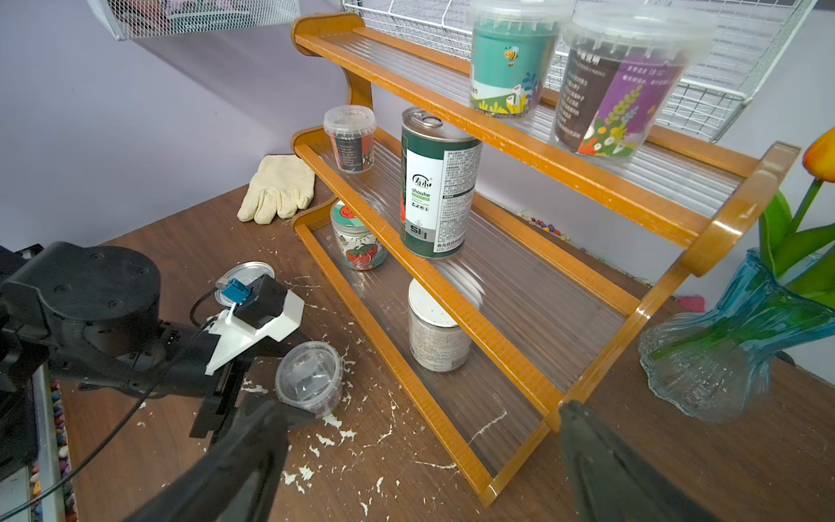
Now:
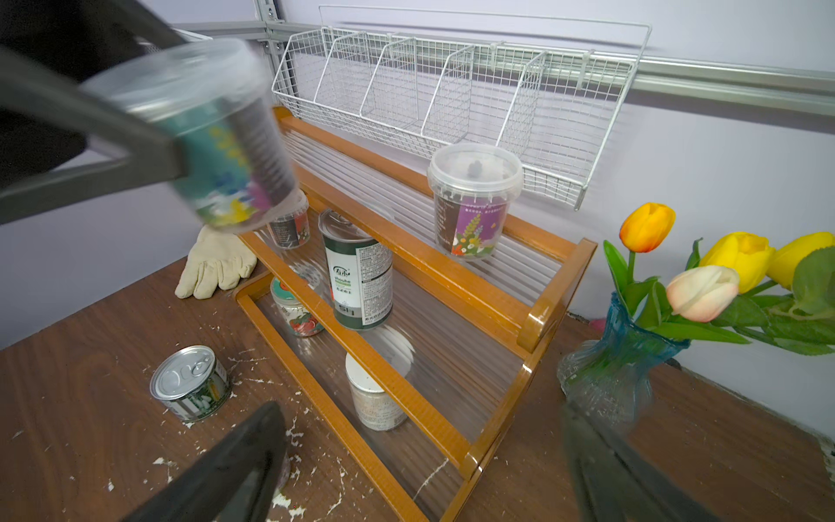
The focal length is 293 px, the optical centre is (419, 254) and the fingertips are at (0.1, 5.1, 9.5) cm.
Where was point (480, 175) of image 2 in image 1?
[654, 24]
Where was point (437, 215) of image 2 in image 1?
[568, 99]
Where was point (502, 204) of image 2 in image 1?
[680, 69]
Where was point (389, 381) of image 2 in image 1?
[462, 312]
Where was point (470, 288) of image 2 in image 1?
[613, 187]
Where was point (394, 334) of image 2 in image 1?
[462, 271]
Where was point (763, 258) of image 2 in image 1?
out of view
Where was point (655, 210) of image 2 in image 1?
out of view
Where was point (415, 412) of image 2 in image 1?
[493, 348]
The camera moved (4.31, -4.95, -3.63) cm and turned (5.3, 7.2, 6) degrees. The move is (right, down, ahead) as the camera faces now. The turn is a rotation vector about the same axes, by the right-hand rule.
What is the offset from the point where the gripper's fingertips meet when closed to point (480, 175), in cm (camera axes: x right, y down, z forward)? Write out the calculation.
In image 1: (654, 24)
Lens distortion: small
Without the rotation = (654, 24) rotated by (-5.3, -7.2, -6) degrees = (567, 62)
Shift in y = 62 - 175 = -113 px
Pixels from centre = 62 - 254 = -192 px
Depth = (focal length · move down - pixels from centre · move ahead) / shift = (293 · (-4.95) - (-192) · (-3.63)) / (-113) = (-1450.35 - 696.96) / (-113) = -2147.31 / (-113) = 19.0 cm
Right of the camera ≈ 3.9 cm
Down from the camera ≈ -4.8 cm
From the fingertips = (right, down, depth) - fingertips = (3.9, -4.8, 19.0) - (0.1, 5.1, 9.5) = (3.8, -9.9, 9.5) cm
Would the fingertips close on that exact spot? no
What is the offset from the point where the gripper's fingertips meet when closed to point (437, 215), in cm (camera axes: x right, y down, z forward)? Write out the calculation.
In image 1: (568, 99)
Lens distortion: small
Without the rotation = (568, 99) rotated by (-5.3, -7.2, -6) degrees = (505, 127)
Shift in y = 127 - 215 = -88 px
Pixels from centre = 127 - 254 = -127 px
Depth = (focal length · move down - pixels from centre · move ahead) / shift = (293 · (-4.95) - (-127) · (-3.63)) / (-88) = (-1450.35 - 461.01) / (-88) = -1911.36 / (-88) = 21.7 cm
Right of the camera ≈ 1.4 cm
Down from the camera ≈ -2.7 cm
From the fingertips = (right, down, depth) - fingertips = (1.4, -2.7, 21.7) - (0.1, 5.1, 9.5) = (1.3, -7.8, 12.2) cm
Would the fingertips close on that exact spot? no
